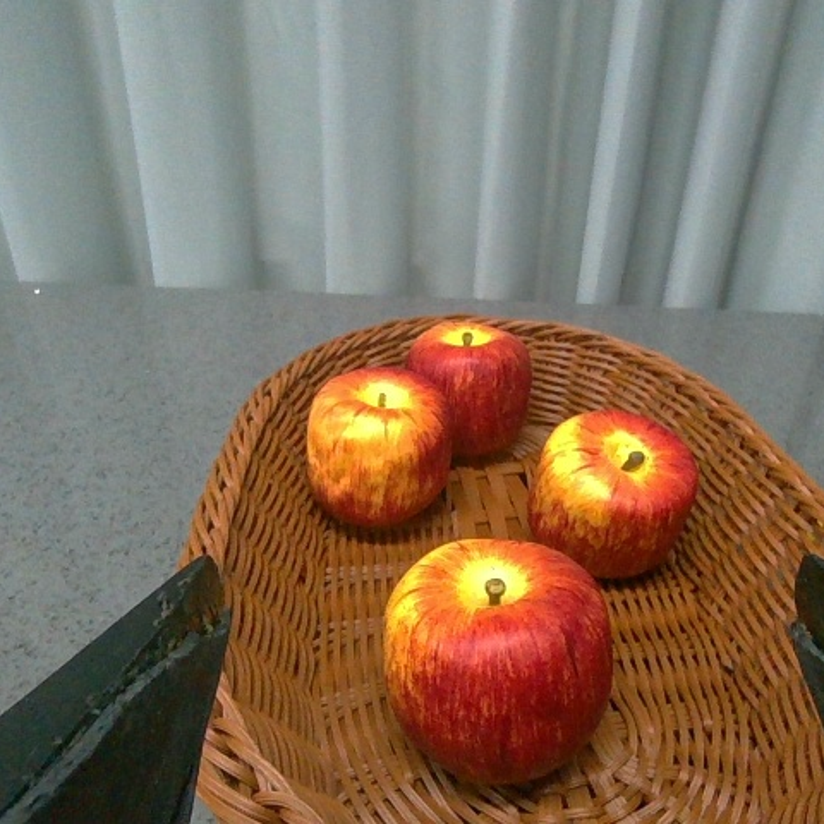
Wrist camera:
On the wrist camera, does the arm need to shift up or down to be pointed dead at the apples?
Down.
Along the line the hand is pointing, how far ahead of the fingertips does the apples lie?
5 cm.
